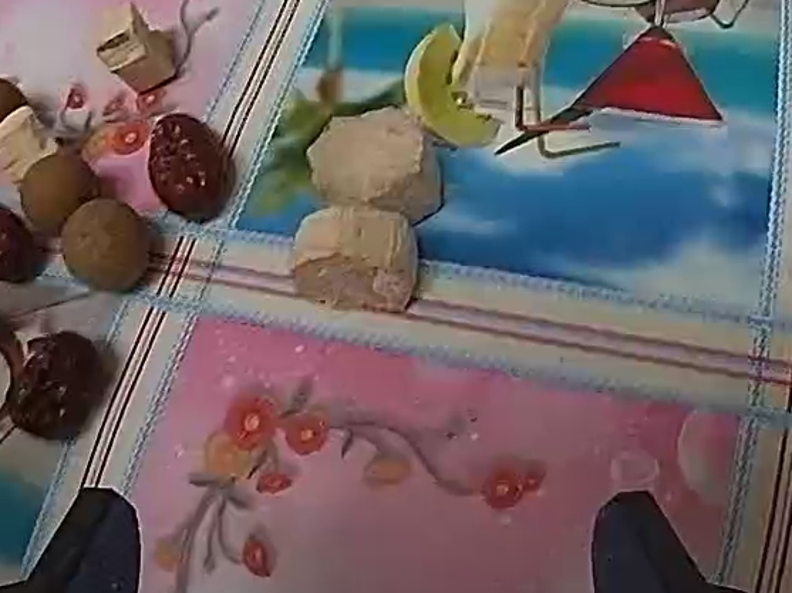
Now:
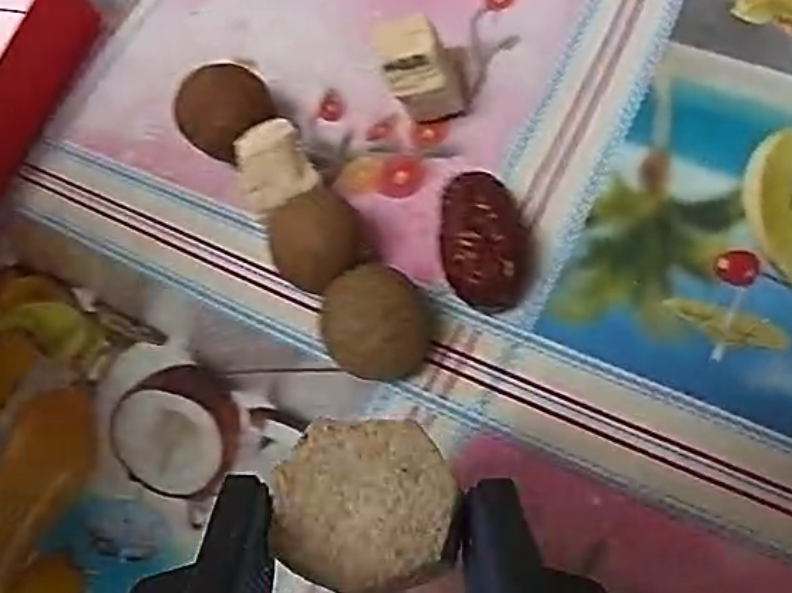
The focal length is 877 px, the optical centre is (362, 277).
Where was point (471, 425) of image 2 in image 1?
[194, 312]
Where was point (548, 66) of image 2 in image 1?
[242, 24]
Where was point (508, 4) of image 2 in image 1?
out of view
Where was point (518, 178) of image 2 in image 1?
[220, 114]
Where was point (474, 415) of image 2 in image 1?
[196, 304]
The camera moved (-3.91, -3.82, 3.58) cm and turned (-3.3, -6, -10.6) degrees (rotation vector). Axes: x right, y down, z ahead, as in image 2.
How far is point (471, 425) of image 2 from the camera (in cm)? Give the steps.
Match in image 1: (194, 312)
Lens distortion: small
With the camera's turn undone = (194, 312) rotated by (3.3, 6, 10.6) degrees = (288, 239)
Parallax in y = 239 - 425 = -186 px
Pixels from centre = 239 - 277 = -38 px
Depth = (focal length · move down - pixels from centre · move ahead) / parallax = (877 · (-3.82) - (-38) · 3.58) / (-186) = (-3350.14 - (-136.04)) / (-186) = -3214.1 / (-186) = 17.3 cm
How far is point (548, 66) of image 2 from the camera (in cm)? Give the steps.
Match in image 1: (242, 24)
Lens distortion: too large to triangulate
Estimated depth ≈ 20.3 cm
